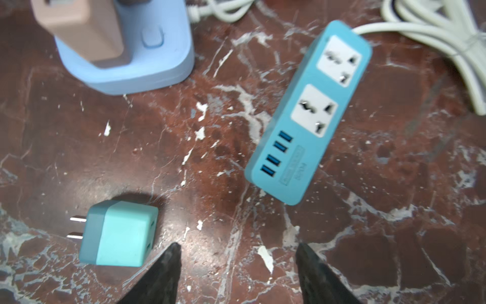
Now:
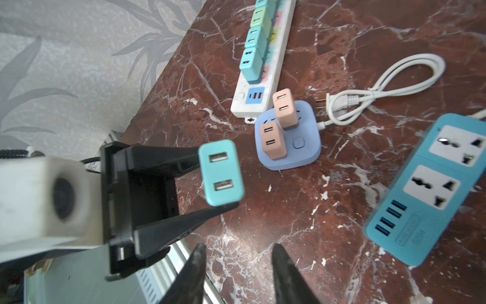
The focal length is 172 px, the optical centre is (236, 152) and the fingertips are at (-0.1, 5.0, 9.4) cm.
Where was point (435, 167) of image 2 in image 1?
[320, 86]
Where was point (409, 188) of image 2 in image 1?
[296, 115]
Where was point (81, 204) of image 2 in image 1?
out of view
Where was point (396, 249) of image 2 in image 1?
[279, 190]
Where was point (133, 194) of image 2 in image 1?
out of view
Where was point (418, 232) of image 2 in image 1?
[300, 166]
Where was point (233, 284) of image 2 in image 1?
out of view
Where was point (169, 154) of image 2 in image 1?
out of view
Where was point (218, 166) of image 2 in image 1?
out of view
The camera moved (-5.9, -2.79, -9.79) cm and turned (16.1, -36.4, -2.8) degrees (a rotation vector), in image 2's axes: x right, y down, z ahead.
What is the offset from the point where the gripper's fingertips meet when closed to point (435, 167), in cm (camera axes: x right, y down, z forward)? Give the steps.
In image 1: (320, 86)
Lens distortion: small
Without the rotation = (320, 86) rotated by (-16.1, 36.4, 2.8) degrees = (543, 118)
Parallax in x = 543 - 435 = 108 px
Pixels from centre = 543 - 236 = 307 px
Depth = (focal length · move right - pixels from centre · move ahead) / parallax = (172 · (-5.9) - 307 · (-9.79)) / 108 = (-1014.8 - (-3005.53)) / 108 = 1990.73 / 108 = 18.4 cm
Right of the camera ≈ 21.4 cm
Down from the camera ≈ 1.4 cm
From the fingertips = (right, down, depth) - fingertips = (21.4, 1.4, 18.4) - (-0.1, 5.0, 9.4) = (21.5, -3.6, 9.0) cm
Between the fingers? no
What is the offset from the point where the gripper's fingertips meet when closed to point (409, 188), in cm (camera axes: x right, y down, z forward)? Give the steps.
In image 1: (296, 115)
Lens distortion: small
Without the rotation = (296, 115) rotated by (-16.1, 36.4, 2.8) degrees = (484, 167)
Parallax in x = 484 - 409 = 75 px
Pixels from centre = 484 - 236 = 248 px
Depth = (focal length · move right - pixels from centre · move ahead) / parallax = (172 · (-5.9) - 248 · (-9.79)) / 75 = (-1014.8 - (-2427.92)) / 75 = 1413.12 / 75 = 18.8 cm
Right of the camera ≈ 19.1 cm
Down from the camera ≈ 3.7 cm
From the fingertips = (right, down, depth) - fingertips = (19.1, 3.7, 18.8) - (-0.1, 5.0, 9.4) = (19.2, -1.3, 9.4) cm
Between the fingers? no
